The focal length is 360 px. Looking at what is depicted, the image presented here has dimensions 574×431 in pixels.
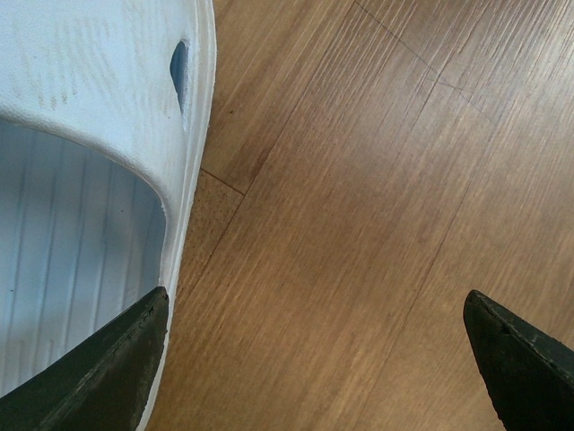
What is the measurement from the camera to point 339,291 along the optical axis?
6.76 inches

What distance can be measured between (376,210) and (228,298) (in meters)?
0.082

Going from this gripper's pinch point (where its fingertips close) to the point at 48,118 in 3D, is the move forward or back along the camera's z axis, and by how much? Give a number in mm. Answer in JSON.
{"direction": "back", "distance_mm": 26}

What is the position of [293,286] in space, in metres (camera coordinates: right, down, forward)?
(0.003, 0.031, 0.164)

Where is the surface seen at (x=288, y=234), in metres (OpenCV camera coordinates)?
(0.000, 0.007, 0.162)

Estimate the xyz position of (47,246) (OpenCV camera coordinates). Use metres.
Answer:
(-0.084, 0.009, 0.124)

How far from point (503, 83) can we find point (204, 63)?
16.9 cm

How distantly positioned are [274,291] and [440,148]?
0.115 meters

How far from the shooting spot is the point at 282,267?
16.2 centimetres

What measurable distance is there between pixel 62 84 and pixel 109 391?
0.216 feet

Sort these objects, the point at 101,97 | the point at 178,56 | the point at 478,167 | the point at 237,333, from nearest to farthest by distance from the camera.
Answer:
the point at 101,97 → the point at 178,56 → the point at 237,333 → the point at 478,167

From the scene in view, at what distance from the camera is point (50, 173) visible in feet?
0.408

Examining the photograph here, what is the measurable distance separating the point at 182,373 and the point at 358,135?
5.23 inches

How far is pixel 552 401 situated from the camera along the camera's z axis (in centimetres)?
7.1

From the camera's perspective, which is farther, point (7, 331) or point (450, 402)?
point (450, 402)

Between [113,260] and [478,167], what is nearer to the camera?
[113,260]

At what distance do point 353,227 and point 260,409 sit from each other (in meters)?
0.094

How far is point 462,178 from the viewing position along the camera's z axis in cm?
19.4

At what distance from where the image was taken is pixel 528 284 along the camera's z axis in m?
0.214

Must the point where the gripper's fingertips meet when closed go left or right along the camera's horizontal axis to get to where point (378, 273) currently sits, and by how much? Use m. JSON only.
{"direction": "right", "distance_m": 0.038}

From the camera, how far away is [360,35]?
0.557 ft

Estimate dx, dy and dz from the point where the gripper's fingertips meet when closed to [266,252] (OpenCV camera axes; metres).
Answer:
(-0.017, -0.008, 0.059)

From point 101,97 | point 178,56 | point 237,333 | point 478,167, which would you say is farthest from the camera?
point 478,167

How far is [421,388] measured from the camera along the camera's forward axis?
7.49 inches

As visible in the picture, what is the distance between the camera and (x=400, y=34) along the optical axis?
6.97 inches

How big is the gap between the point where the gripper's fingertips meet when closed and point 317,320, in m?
0.073

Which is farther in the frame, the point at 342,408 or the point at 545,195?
the point at 545,195
